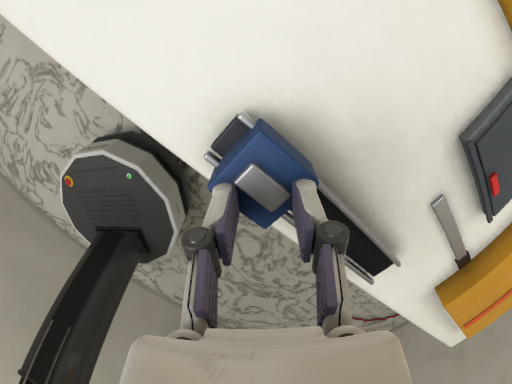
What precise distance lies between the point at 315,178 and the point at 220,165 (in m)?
0.060

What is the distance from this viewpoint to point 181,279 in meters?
1.405

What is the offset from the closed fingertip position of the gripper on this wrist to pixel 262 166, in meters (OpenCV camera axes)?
(-0.001, -0.026, 0.001)

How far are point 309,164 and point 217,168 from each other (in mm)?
61

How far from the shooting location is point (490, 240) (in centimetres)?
23.1

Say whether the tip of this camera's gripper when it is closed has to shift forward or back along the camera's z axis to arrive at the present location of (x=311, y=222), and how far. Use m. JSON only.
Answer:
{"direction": "back", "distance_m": 0.029}

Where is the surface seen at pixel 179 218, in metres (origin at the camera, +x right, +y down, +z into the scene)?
(-0.286, 0.099, 0.868)

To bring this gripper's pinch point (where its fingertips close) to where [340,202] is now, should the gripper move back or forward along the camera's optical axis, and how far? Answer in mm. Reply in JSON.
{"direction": "forward", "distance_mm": 39}

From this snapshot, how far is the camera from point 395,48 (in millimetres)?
130

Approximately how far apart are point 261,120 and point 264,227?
0.070 metres

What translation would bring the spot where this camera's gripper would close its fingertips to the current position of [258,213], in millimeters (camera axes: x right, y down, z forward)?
(-4, 2, 19)

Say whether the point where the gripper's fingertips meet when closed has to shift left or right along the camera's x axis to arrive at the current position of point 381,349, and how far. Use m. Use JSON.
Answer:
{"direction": "right", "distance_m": 0.024}

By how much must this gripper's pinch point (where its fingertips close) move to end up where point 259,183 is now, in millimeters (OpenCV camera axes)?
(-3, -16, 2)

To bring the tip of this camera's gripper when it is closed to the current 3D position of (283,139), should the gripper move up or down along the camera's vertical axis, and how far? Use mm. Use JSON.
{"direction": "up", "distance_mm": 45}

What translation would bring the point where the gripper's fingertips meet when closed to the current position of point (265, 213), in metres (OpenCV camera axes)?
(0.001, 0.002, 0.019)

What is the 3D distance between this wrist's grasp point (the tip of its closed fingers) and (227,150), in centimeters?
5.4

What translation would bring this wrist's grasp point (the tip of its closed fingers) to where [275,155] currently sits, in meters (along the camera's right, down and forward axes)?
(0.006, -0.032, -0.003)

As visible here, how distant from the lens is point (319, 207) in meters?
0.116

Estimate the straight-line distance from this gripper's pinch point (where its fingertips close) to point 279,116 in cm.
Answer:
7.1

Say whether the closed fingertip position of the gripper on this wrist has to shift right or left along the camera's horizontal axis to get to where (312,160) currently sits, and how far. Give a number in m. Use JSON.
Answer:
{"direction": "right", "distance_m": 0.038}
